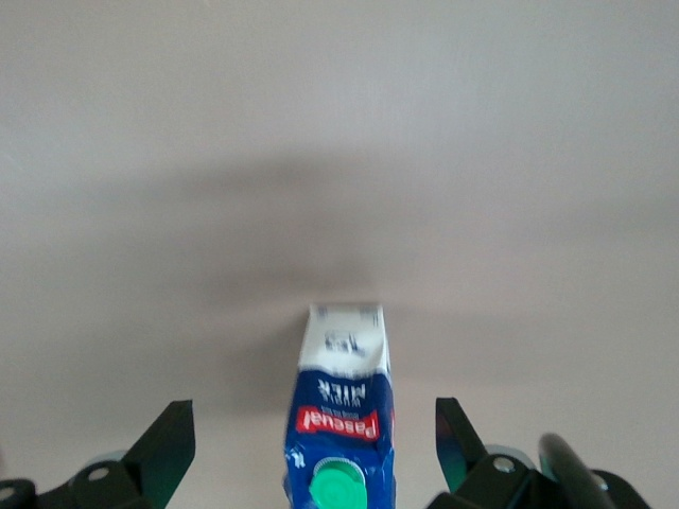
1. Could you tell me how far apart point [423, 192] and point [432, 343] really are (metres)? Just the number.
0.164
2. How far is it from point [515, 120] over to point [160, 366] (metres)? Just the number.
0.448
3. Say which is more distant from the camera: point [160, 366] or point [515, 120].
point [160, 366]
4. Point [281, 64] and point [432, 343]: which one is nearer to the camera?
point [281, 64]
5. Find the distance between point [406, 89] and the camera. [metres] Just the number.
0.375
